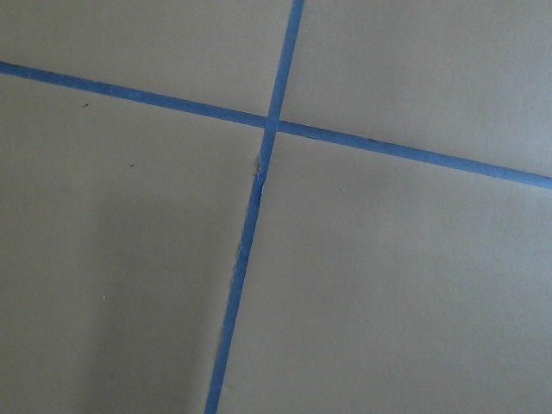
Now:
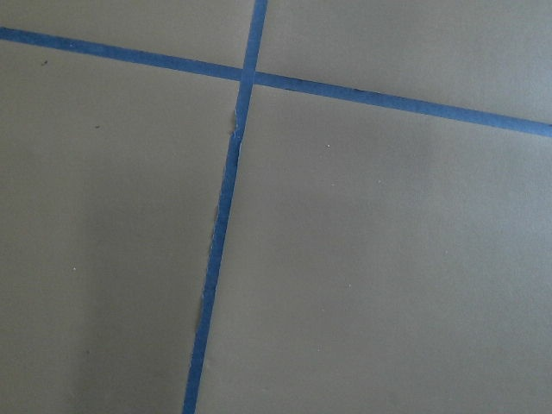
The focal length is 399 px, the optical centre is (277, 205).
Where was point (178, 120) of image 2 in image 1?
[207, 162]
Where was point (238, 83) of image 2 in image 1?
[263, 130]
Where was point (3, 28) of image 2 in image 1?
[49, 73]
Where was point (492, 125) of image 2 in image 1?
[494, 176]
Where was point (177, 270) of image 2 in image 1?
[200, 301]
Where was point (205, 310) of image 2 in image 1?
[225, 339]
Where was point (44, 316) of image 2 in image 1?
[73, 341]
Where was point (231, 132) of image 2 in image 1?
[255, 174]
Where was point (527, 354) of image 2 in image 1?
[523, 390]
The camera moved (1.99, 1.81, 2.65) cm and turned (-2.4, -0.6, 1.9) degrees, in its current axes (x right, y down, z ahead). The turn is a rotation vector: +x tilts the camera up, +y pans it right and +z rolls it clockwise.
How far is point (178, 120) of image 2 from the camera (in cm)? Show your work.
Same point in image 1: (207, 162)
Lens distortion: small
Without the rotation = (207, 162) rotated by (2.4, 0.6, -1.9) degrees = (209, 147)
Shift in x = 209 - 178 = 31 px
Pixels from centre = 209 - 277 = -68 px
Depth = (focal length * move right - pixels from centre * move ahead) / shift = (399 * 1.99 - (-68) * 2.65) / 31 = (794.01 - (-180.2)) / 31 = 974.21 / 31 = 31.4 cm
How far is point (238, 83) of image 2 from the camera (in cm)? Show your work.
Same point in image 1: (263, 130)
Lens distortion: small
Without the rotation = (263, 130) rotated by (2.4, 0.6, -1.9) degrees = (264, 113)
Shift in y = 113 - 83 = 30 px
Pixels from centre = 113 - 205 = -92 px
Depth = (focal length * move down - pixels from centre * move ahead) / shift = (399 * 1.81 - (-92) * 2.65) / 30 = (722.19 - (-243.8)) / 30 = 965.99 / 30 = 32.2 cm
